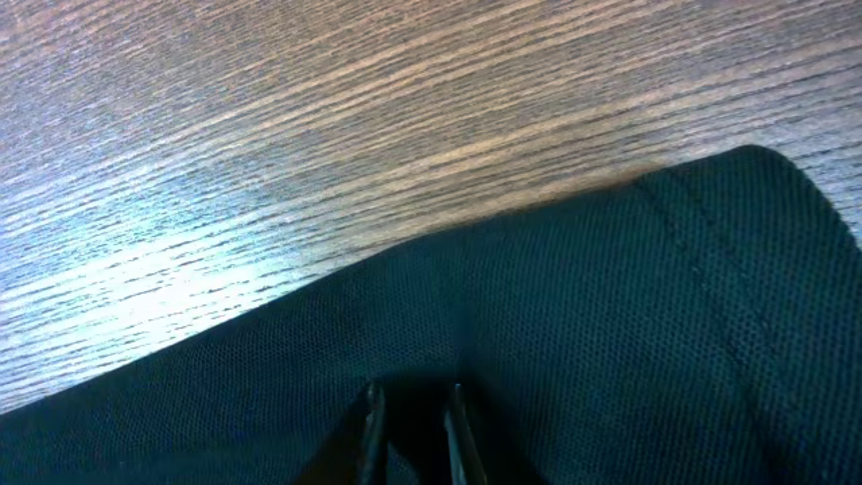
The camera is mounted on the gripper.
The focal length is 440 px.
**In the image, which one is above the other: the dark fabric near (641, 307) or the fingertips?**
the dark fabric near (641, 307)

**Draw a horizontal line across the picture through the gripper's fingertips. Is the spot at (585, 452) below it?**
yes

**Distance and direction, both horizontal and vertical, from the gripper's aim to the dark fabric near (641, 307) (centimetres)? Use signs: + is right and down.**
4.1, -2.6

